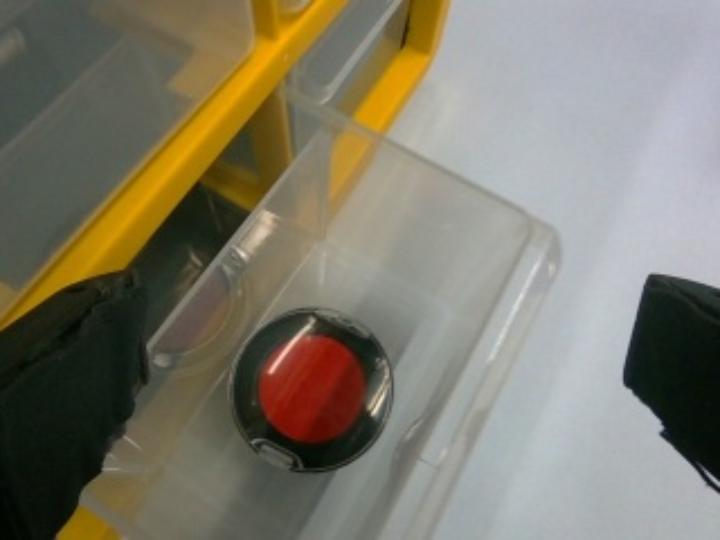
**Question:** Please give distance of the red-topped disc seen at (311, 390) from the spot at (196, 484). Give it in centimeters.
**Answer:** 6.7 cm.

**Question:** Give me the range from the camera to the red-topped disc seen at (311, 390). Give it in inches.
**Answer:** 7.1 in.

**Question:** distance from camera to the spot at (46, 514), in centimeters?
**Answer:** 6.1 cm.

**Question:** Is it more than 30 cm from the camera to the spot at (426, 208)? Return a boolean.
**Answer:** False

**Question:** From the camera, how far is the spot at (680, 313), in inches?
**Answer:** 2.8 in.

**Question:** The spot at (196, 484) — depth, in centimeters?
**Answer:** 19.6 cm.

